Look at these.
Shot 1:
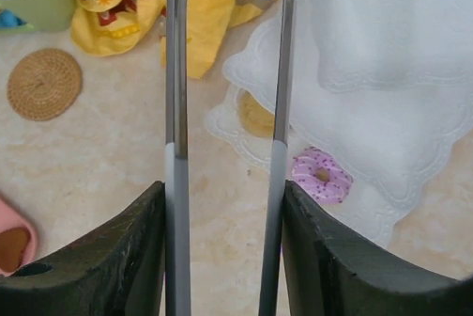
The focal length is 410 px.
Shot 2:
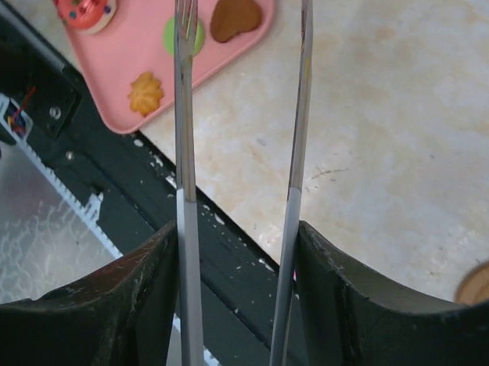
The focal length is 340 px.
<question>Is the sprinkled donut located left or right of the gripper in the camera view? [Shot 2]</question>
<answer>Left.</answer>
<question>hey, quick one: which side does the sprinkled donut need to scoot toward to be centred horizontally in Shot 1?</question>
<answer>Left.</answer>
